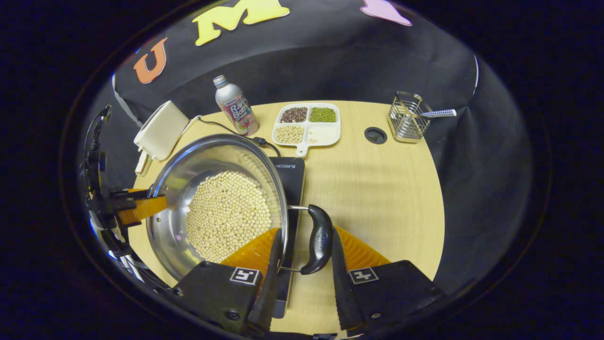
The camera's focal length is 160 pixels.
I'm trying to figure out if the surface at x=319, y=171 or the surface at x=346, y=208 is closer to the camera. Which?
the surface at x=346, y=208
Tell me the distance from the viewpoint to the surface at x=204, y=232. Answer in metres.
0.207 m
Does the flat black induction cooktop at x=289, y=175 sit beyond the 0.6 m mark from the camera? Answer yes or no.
no
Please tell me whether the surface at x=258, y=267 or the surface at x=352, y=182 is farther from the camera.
the surface at x=352, y=182
